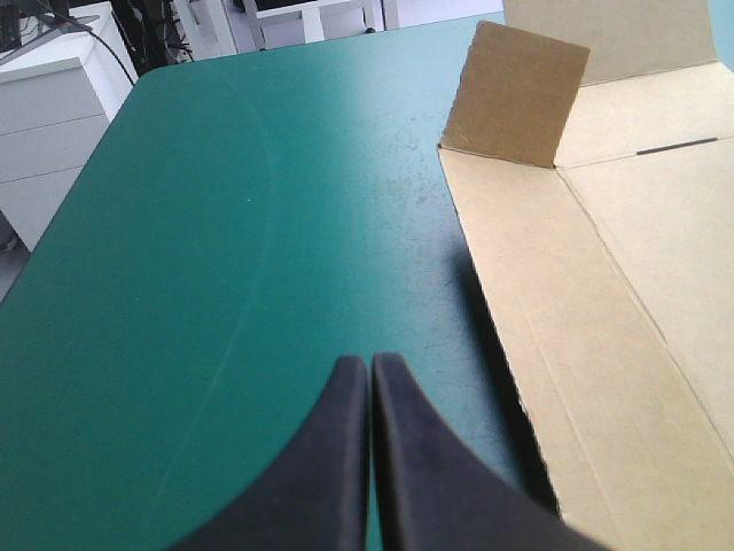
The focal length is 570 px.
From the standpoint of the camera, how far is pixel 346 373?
10.6 centimetres

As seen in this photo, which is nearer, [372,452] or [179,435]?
[372,452]

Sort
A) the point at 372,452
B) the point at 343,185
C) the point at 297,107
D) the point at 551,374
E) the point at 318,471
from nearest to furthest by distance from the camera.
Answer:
the point at 318,471
the point at 372,452
the point at 551,374
the point at 343,185
the point at 297,107

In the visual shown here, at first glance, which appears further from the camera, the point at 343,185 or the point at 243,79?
the point at 243,79

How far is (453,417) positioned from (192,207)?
29.6cm

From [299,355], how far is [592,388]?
169 millimetres

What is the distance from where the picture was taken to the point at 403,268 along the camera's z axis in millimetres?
392

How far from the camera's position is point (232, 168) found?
0.527 meters

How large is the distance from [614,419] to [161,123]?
0.536 metres

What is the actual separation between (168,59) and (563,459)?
233.2 cm

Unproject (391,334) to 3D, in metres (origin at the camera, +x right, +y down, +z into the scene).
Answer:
(0.018, 0.054, 0.350)

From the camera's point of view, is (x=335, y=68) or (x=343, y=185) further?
(x=335, y=68)

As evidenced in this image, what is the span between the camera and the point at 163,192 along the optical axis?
0.511 m

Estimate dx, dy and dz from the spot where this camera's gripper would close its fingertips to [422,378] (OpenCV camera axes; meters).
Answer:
(0.032, 0.043, 0.202)

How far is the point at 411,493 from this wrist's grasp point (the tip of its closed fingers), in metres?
0.051

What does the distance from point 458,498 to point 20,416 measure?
1.182 ft

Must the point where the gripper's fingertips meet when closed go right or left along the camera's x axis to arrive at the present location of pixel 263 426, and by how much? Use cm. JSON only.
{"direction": "left", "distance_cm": 5.6}

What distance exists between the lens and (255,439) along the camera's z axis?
31.0 centimetres

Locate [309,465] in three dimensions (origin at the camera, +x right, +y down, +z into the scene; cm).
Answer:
(-0.7, 3.0, 7.7)

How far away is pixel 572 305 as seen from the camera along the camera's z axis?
28.8 cm

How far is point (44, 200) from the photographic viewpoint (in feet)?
5.539

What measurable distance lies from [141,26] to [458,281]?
2.058m

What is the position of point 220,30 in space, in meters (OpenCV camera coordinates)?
(-0.520, -0.795, 2.094)

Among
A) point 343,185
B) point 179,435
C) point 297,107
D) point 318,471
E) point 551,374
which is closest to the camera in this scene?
point 318,471

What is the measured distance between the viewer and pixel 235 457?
303 millimetres

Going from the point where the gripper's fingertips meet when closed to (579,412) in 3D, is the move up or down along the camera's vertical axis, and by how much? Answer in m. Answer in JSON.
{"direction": "down", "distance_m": 0.039}

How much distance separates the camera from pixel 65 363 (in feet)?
1.223
